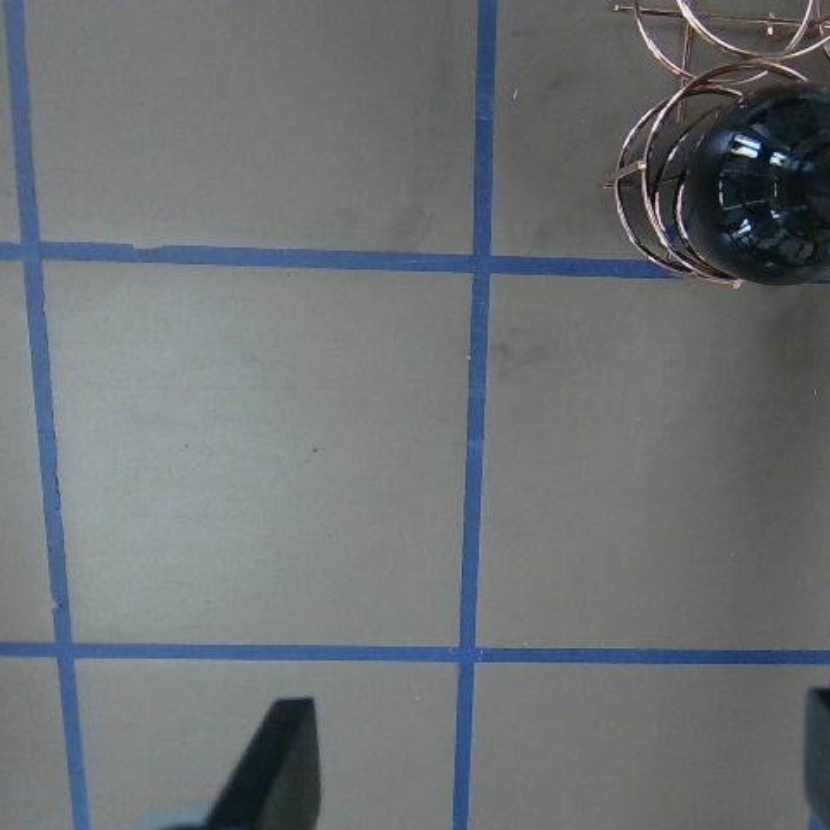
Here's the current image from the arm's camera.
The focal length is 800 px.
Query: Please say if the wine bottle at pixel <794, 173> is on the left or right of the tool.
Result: right
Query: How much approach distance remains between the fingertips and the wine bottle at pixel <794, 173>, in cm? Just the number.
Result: 11.0
